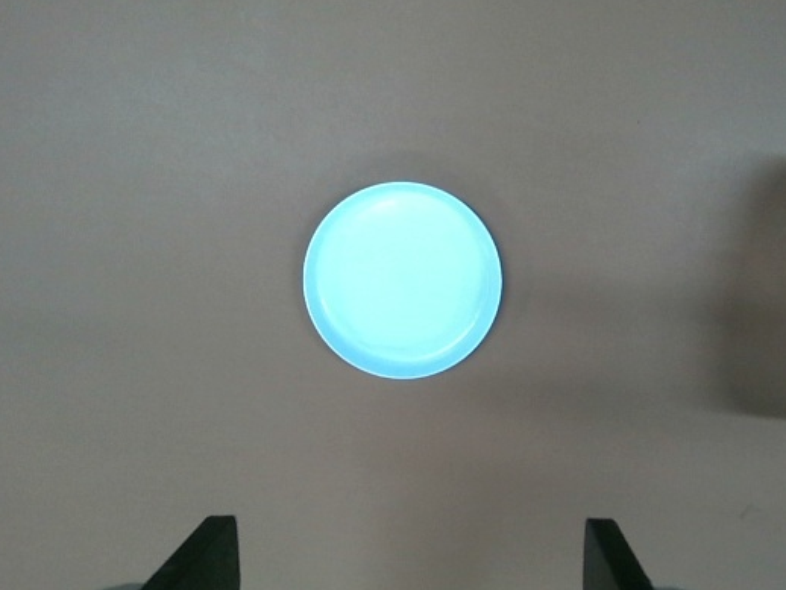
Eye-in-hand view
To be level with the blue plate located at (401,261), the gripper must still advance 41 centimeters.
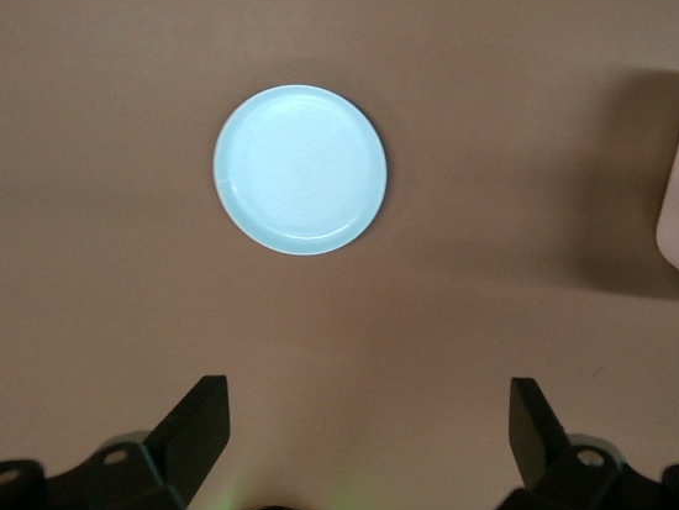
To be level with the blue plate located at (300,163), the gripper must still advance 38 centimeters.
